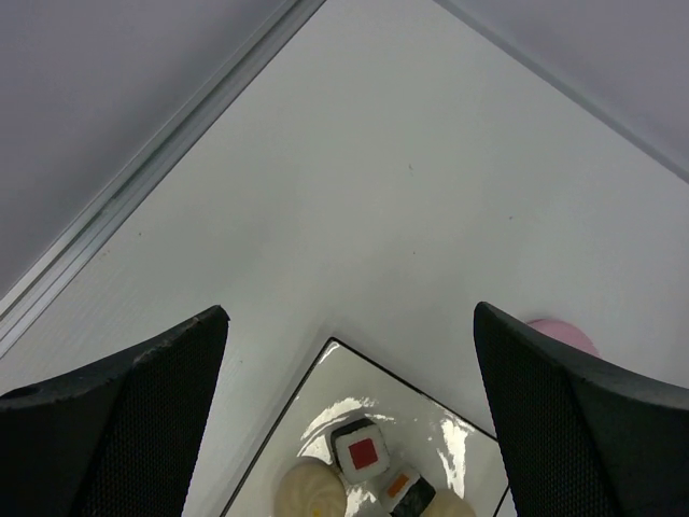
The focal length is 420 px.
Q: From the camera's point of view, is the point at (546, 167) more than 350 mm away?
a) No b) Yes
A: b)
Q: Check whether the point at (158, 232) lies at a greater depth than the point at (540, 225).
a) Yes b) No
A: b)
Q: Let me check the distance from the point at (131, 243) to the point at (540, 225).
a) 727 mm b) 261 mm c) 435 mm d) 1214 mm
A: c)
